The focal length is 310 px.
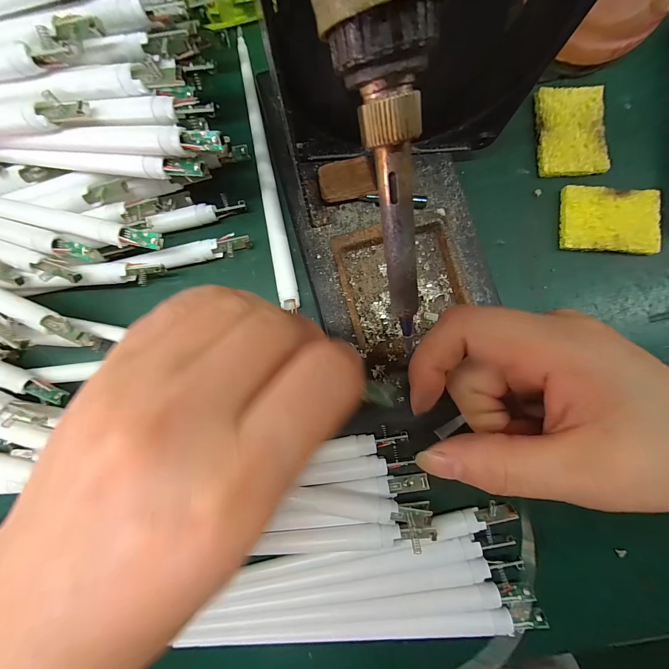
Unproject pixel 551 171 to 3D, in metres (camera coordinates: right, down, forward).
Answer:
(0.134, -0.101, 0.191)

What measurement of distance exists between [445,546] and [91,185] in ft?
0.889

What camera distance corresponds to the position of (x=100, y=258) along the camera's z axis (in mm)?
182

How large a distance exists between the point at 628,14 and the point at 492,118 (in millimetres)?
95

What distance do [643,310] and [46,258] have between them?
338 millimetres

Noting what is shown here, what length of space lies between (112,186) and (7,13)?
0.233ft

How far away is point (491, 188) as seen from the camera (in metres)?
0.196

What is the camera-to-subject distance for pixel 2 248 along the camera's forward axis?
0.162m

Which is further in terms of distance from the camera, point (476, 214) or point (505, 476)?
point (476, 214)

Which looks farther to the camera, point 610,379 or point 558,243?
point 558,243

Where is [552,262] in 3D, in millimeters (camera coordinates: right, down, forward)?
(133, -44, 190)

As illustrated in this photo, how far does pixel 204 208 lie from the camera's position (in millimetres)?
183

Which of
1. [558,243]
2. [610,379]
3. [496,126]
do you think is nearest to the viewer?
[610,379]

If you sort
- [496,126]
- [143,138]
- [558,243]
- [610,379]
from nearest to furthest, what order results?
[610,379]
[143,138]
[496,126]
[558,243]

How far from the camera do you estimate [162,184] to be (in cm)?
17.4

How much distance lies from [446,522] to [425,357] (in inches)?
4.01

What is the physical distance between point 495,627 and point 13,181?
350 mm

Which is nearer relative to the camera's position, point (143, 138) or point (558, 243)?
point (143, 138)

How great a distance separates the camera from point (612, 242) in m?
0.184

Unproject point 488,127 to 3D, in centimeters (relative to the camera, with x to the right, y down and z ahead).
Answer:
(8.5, -11.4, 17.1)

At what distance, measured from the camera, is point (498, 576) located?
0.164 meters

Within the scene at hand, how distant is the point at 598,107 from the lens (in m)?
0.192

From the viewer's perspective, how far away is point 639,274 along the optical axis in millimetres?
190
